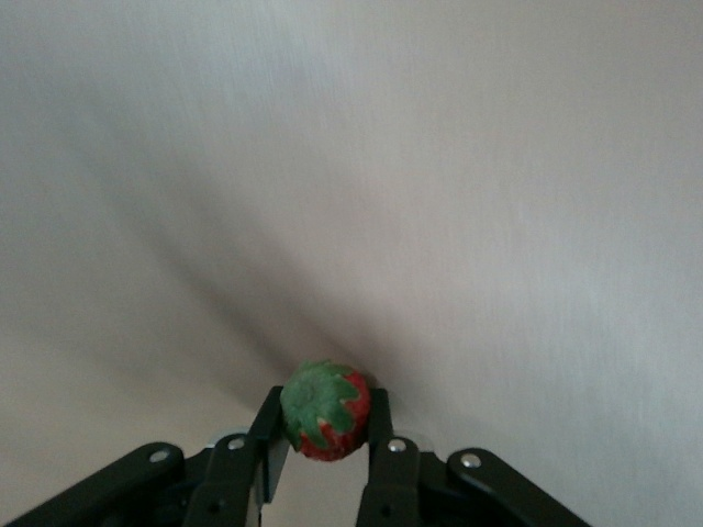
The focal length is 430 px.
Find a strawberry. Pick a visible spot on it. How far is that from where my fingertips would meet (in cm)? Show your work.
Where the fingertips would meet: at (328, 429), depth ≈ 16.4 cm
Strawberry: at (325, 400), depth ≈ 13.4 cm
Forward = object depth − fingertip depth = 13.4 − 16.4 = -3.0 cm
Right of the fingertips ≈ 0.1 cm
Down from the fingertips ≈ -2.1 cm
Straight-line distance = √(forward² + right² + down²) = √((-3.0)² + 0.1² + (-2.1)²) = 3.7 cm
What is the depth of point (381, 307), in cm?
15.4
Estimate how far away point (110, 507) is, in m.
0.091
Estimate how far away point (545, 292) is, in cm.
15.0
